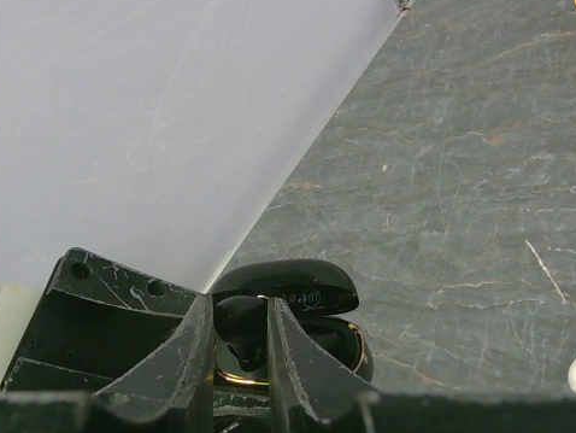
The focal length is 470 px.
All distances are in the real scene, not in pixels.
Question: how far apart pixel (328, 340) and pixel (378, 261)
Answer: 375 mm

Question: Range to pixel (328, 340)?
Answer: 155 mm

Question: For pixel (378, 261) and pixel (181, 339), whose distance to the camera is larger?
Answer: pixel (378, 261)

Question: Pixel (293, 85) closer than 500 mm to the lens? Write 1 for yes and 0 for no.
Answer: 0

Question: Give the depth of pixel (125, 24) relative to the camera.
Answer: 583 mm

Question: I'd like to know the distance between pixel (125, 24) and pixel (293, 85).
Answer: 277 mm

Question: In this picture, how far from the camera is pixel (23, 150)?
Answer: 544 mm

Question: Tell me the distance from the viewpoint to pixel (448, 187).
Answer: 523 mm

